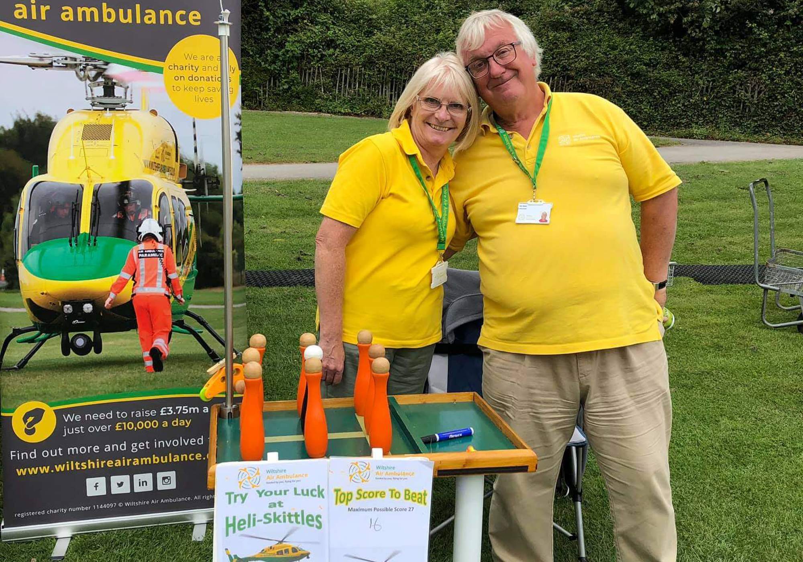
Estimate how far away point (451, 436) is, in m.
1.79
